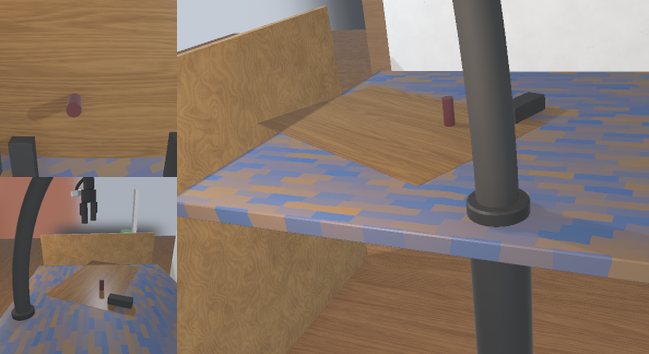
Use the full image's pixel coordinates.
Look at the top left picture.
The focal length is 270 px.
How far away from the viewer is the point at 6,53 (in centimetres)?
43.5

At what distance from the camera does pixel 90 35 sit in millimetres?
432

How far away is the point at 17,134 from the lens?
46.9 centimetres

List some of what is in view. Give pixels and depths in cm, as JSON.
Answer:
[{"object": "box", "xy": [24, 164], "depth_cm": 44.7}, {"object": "cylinder", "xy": [74, 105], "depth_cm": 39.9}]

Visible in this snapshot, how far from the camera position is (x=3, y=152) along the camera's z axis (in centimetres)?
47.7
